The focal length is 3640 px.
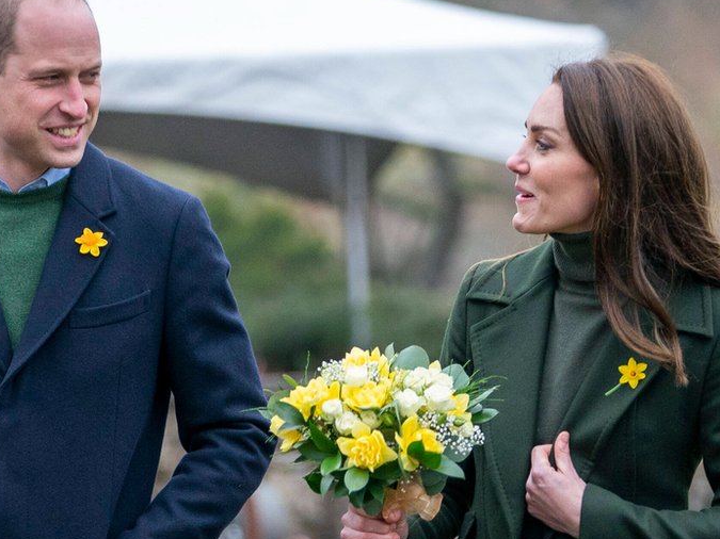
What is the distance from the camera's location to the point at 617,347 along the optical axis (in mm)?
7065

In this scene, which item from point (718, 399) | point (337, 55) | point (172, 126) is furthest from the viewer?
point (172, 126)

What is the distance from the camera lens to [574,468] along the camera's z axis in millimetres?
6991

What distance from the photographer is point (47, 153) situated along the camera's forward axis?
278 inches

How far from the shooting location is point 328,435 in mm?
7115

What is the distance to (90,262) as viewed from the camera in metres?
7.15

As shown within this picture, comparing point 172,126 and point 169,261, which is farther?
point 172,126

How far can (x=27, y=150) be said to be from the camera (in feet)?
23.4

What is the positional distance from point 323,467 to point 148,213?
704mm

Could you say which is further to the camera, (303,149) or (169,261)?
(303,149)

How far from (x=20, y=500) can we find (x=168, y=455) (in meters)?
10.4

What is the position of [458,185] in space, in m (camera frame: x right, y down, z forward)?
(1.08, -0.92, 40.20)

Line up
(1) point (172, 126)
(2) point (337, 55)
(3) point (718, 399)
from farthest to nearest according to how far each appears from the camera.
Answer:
1. (1) point (172, 126)
2. (2) point (337, 55)
3. (3) point (718, 399)

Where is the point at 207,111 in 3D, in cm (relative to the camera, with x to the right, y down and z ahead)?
(-79, -82, 1885)

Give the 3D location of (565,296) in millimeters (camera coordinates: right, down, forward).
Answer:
(417, 55, 7385)

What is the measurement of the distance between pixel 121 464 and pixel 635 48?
40.6 m

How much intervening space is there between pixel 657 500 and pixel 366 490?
563 millimetres

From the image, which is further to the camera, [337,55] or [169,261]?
[337,55]

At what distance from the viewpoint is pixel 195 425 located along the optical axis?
736cm

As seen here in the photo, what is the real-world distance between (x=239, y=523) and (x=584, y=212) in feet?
22.7

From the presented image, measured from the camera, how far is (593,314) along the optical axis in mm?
7229

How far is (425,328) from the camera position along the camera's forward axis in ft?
62.9

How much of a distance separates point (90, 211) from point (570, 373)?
1.01 metres
